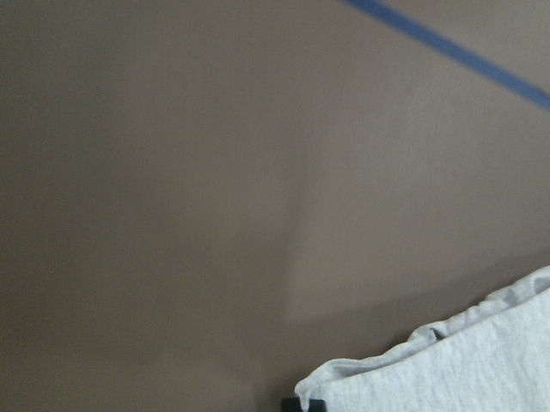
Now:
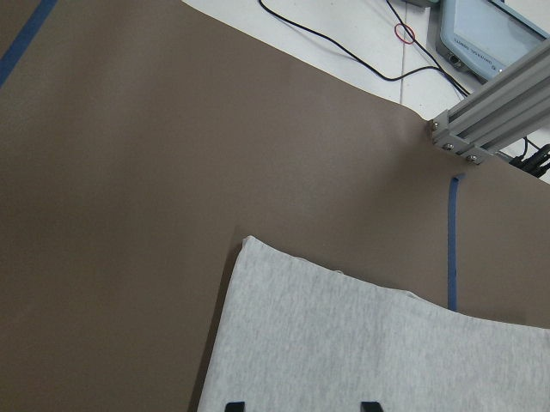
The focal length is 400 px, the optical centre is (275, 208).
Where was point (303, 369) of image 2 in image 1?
out of view
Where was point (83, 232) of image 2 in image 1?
out of view
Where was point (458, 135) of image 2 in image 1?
out of view
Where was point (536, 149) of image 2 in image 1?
out of view
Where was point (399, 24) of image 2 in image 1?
out of view
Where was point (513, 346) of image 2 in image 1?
out of view
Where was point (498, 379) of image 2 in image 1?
out of view
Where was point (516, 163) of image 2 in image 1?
out of view
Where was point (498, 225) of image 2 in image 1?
out of view
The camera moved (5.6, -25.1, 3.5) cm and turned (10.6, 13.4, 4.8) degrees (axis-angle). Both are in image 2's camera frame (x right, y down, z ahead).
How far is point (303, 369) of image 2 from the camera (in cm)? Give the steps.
Same point in image 1: out of view, so can't triangulate
Estimated depth ≈ 28.3 cm
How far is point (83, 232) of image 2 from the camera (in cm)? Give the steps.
Same point in image 1: out of view, so can't triangulate
Estimated depth ≈ 26.0 cm
